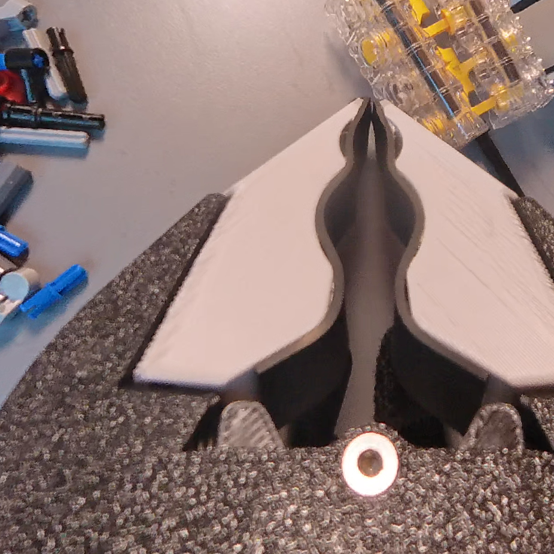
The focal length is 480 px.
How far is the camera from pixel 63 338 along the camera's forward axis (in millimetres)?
81

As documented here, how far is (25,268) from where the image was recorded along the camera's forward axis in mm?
147

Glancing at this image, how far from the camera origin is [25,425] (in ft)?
0.238

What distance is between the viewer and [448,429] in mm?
148

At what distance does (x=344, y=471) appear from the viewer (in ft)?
0.192

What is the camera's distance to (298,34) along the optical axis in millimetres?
154

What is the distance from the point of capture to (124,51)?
15.3 cm

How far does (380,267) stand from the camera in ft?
0.496

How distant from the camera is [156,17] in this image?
0.154m
